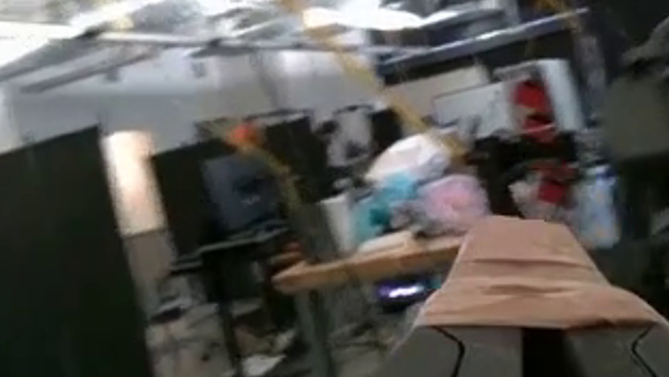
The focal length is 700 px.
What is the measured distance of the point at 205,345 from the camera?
5044 mm

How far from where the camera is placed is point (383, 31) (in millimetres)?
5582

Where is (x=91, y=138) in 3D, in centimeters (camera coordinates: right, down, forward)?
(-109.0, -23.5, 343.8)

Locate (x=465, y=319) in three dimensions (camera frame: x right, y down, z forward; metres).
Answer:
(0.014, 0.014, 0.074)

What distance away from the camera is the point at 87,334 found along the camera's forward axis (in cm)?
357.6

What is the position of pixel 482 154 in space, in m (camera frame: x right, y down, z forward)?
(0.212, -0.049, 0.972)

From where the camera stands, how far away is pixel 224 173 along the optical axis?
4.081 metres

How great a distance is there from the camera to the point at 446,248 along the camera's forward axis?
91.65 inches

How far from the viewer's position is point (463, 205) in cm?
256.4

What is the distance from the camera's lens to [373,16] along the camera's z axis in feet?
18.127

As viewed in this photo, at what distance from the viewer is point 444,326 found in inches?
2.89

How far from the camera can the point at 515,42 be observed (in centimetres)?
527.7
